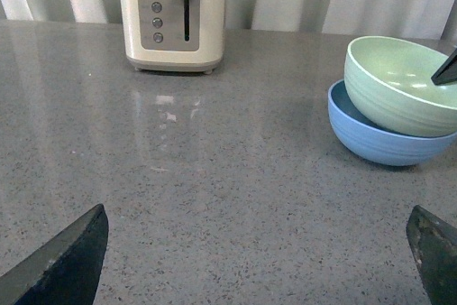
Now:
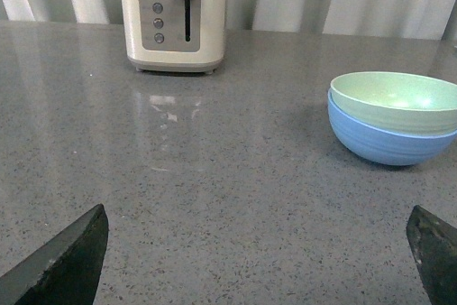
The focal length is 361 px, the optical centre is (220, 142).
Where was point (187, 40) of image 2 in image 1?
[187, 39]
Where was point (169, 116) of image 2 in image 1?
[169, 116]
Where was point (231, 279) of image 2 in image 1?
[230, 279]
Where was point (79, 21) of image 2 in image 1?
[78, 20]
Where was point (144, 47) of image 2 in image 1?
[143, 46]
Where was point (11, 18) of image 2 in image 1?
[9, 17]
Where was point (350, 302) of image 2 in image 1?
[350, 303]
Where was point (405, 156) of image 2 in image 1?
[405, 156]
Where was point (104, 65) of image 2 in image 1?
[102, 64]
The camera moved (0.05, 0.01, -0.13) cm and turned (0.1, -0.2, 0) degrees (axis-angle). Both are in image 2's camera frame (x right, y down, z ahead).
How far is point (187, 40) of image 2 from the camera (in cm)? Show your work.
Match in image 1: (187, 39)
Lens distortion: small
Without the rotation = (187, 39) rotated by (-0.1, 0.2, 0) degrees = (188, 40)
Parallax in x = 188 − 187 = 1 px, too small to triangulate
Depth by eye ≈ 51.5 cm
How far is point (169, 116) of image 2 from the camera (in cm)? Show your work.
Match in image 1: (169, 116)
Lens distortion: small
Without the rotation = (169, 116) rotated by (-0.1, 0.2, 0) degrees = (170, 117)
Parallax in x = 170 − 169 = 1 px, too small to triangulate
Depth by eye ≈ 45.1 cm
